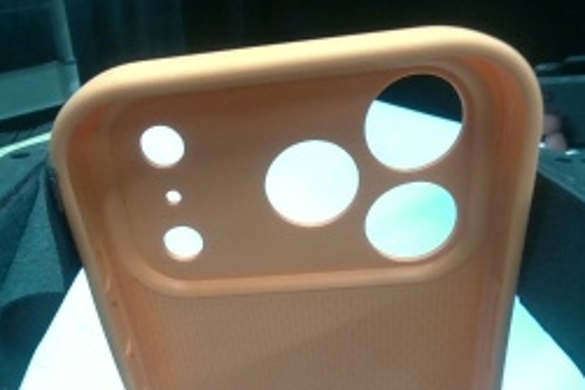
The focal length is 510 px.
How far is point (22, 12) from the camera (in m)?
1.707
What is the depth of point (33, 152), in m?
0.092
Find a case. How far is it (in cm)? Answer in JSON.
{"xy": [306, 307], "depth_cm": 9.6}
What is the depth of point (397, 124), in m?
0.544
